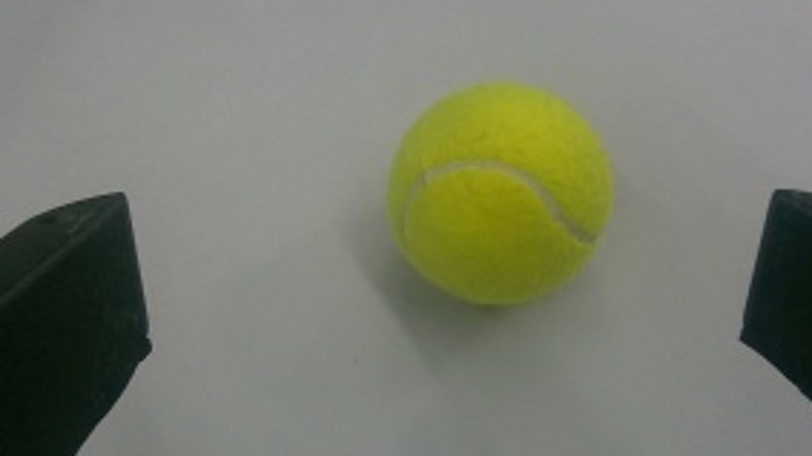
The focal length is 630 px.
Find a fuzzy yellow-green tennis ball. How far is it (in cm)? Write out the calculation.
Location: (500, 182)
Endpoints: (421, 271), (577, 115)
Size in pixels = sqrt((577 - 421)**2 + (271 - 115)**2) = 221 px
Physical size ~ 6.2 cm
Distance from the camera = focal length * physical size / size in pixels = 630 * 6.2 / 221 = 17.7 cm
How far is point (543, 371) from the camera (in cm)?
19.7
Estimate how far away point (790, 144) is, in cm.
24.0
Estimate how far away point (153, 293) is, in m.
0.21
